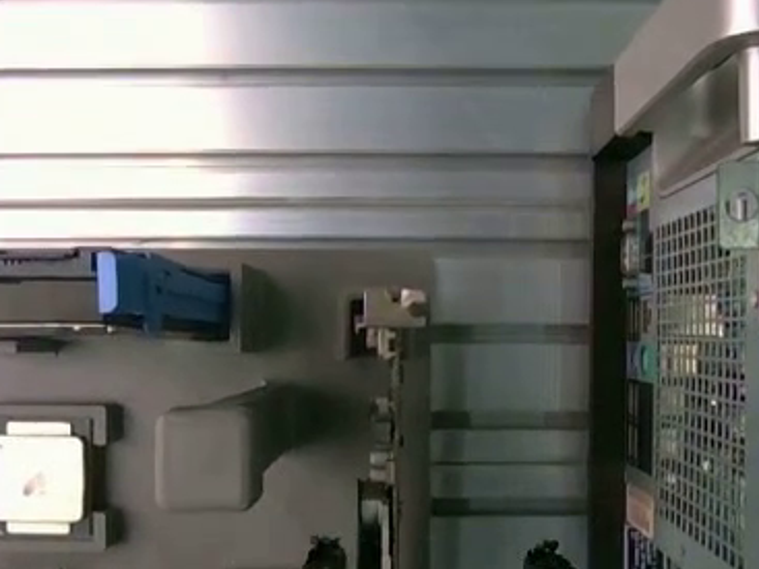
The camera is 37.8 centimetres above the work surface.
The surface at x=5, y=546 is 2.2 centimetres above the work surface.
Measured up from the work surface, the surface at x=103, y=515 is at 2.0 centimetres.
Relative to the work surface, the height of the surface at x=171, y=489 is 14.7 centimetres.
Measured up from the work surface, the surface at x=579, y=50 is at 0.0 centimetres.
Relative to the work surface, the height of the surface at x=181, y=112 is 0.0 centimetres.
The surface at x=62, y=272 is 15.5 centimetres above the work surface.
